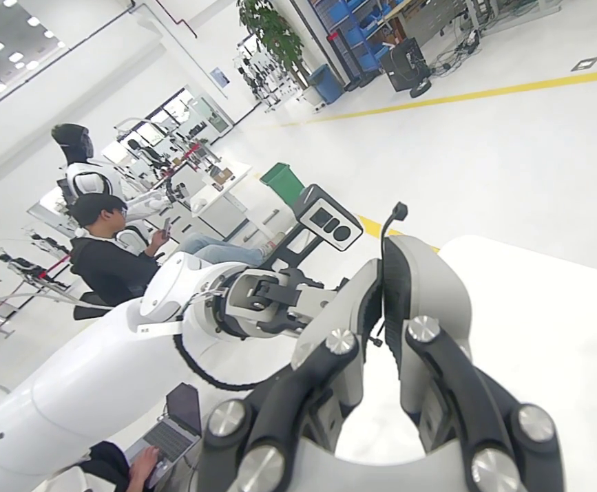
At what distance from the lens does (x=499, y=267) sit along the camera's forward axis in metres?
0.425

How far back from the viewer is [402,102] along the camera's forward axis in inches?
130.63

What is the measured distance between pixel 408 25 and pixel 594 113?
297.6 cm

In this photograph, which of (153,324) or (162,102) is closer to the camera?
(153,324)

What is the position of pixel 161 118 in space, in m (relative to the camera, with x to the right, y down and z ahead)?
(-2.138, -2.145, 6.063)

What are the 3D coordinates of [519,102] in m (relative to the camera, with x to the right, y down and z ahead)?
(1.544, -1.026, 1.853)

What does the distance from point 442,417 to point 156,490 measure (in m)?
2.137

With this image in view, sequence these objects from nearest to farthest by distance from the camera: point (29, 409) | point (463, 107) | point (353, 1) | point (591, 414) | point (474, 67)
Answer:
point (591, 414), point (29, 409), point (463, 107), point (474, 67), point (353, 1)

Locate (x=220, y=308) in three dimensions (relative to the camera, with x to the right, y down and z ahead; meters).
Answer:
(-0.063, 0.056, 0.296)

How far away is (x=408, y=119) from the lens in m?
2.876

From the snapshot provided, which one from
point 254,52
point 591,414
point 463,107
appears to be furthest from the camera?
point 254,52

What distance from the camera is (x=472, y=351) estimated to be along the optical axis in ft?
1.214

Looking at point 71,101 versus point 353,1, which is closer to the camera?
point 353,1

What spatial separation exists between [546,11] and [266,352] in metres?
3.783

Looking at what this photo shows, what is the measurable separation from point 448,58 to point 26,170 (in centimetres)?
649.8

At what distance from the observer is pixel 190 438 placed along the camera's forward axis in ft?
5.674

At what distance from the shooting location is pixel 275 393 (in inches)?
2.99

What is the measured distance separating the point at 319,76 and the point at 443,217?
4160 mm

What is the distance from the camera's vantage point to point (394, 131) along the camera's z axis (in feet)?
9.536

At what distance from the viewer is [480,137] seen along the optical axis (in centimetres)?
189.8

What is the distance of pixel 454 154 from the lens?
1.967 metres

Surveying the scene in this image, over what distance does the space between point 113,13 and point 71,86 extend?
137.6 cm

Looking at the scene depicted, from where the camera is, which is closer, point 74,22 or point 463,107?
point 463,107
